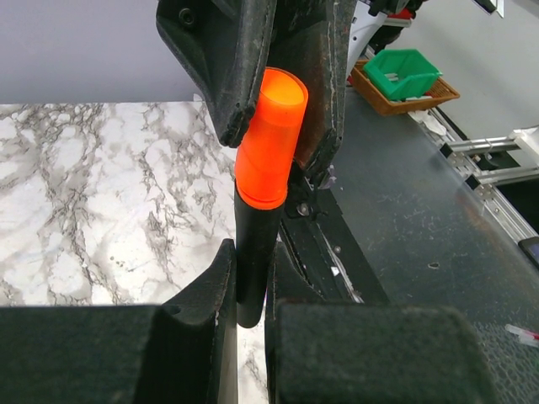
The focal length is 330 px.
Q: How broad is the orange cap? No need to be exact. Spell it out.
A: fourteen millimetres
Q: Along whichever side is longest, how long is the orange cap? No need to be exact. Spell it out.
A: thirty-nine millimetres
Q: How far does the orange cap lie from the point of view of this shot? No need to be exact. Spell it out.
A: eighty-eight millimetres
